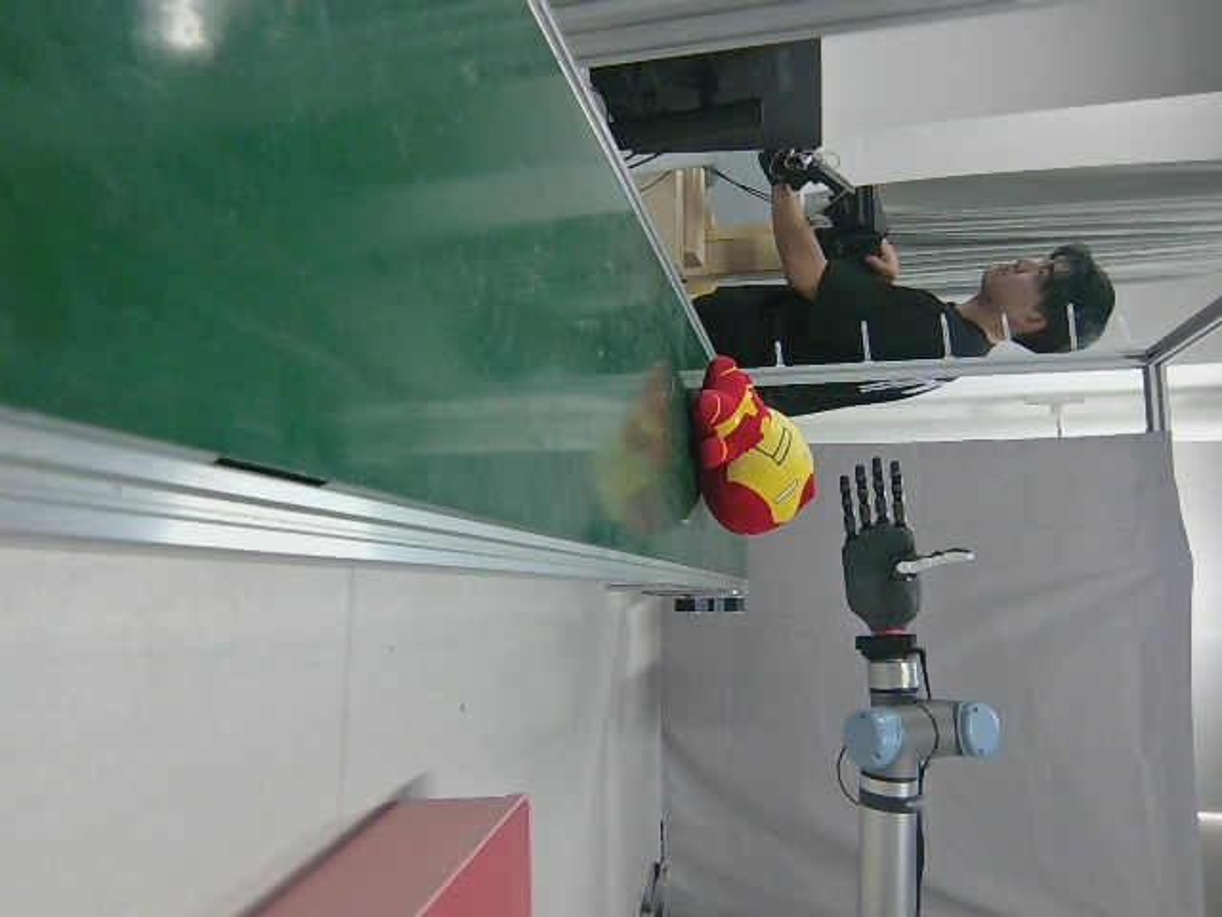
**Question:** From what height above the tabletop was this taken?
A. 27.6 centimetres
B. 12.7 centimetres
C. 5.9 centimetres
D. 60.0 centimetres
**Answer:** B

